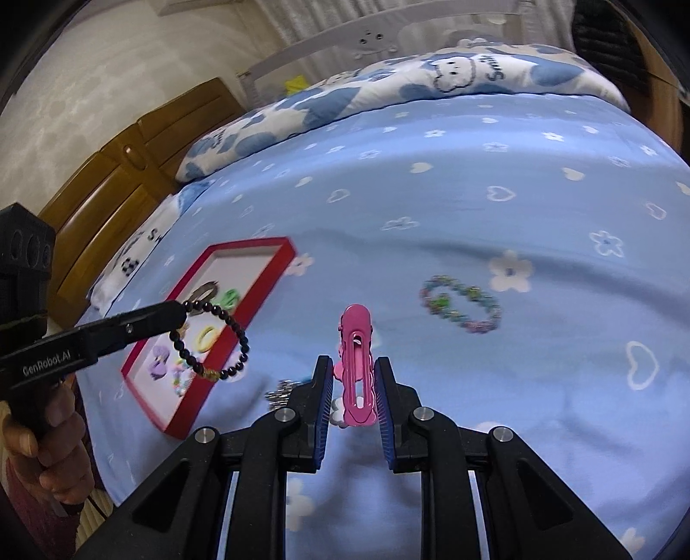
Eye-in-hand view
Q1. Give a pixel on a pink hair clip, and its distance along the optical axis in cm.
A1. column 357, row 366, 12.3 centimeters

